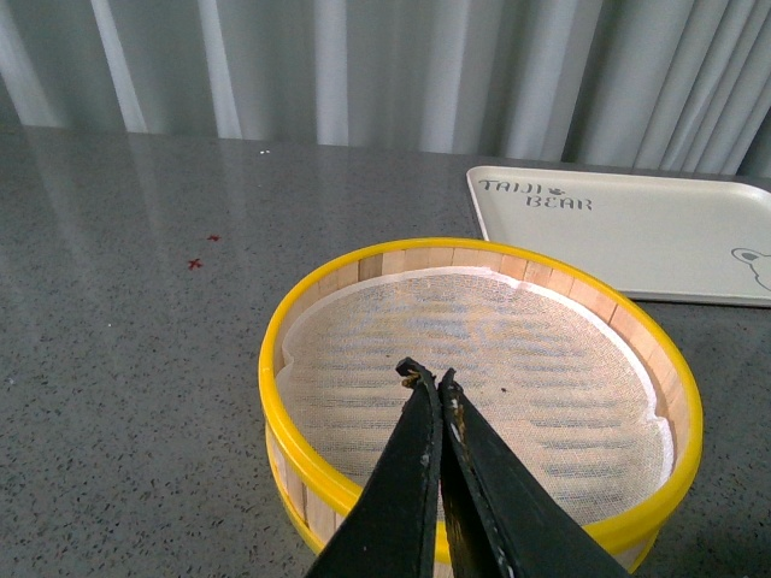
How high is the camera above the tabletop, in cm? 22.9
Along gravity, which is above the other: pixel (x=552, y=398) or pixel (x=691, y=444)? pixel (x=691, y=444)
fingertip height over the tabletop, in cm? 15.3
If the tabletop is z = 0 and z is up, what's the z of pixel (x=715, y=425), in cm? 0.0
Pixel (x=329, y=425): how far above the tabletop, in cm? 2.9
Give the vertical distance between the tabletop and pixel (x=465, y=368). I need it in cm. 2.7
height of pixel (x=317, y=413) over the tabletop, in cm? 3.0
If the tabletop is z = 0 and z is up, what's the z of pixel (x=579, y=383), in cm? 3.0
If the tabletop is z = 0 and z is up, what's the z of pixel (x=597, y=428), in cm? 2.9
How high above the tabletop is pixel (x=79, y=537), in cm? 0.0
